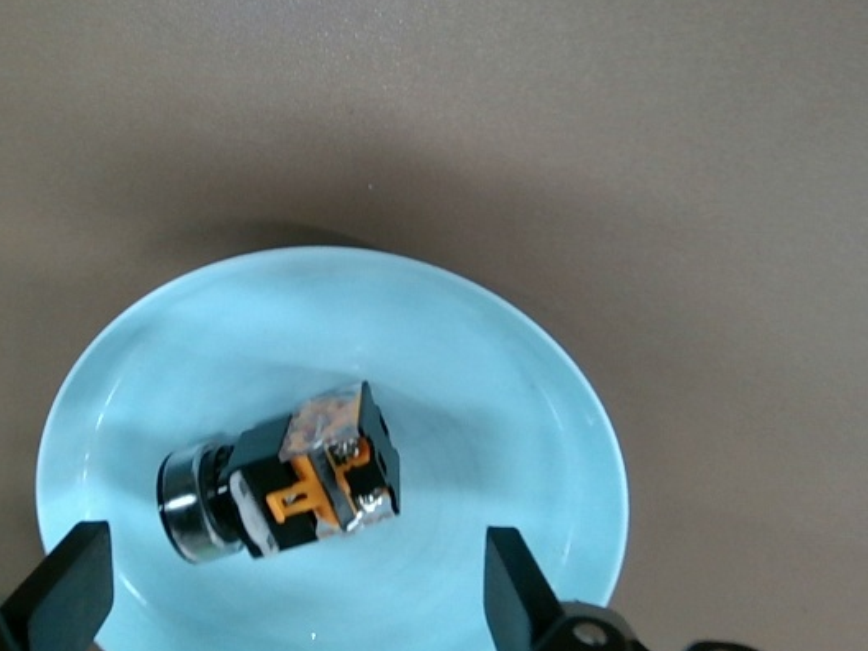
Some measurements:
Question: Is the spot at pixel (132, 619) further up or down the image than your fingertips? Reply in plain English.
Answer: In the image, the spot at pixel (132, 619) appears further down.

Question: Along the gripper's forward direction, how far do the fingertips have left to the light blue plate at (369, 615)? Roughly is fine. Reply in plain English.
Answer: Projected onto the approach axis, the distance from the fingertips to the light blue plate comes to 2 in.

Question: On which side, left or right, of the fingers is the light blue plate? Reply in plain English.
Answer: Measured against the claw, the light blue plate lies right.

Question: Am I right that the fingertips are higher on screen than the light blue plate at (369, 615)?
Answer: Yes.

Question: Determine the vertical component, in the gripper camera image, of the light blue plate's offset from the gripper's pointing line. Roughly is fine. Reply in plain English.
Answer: Measured in the wrist cam image, the light blue plate's vertical distance from the end effector's aim line is 2 in down.

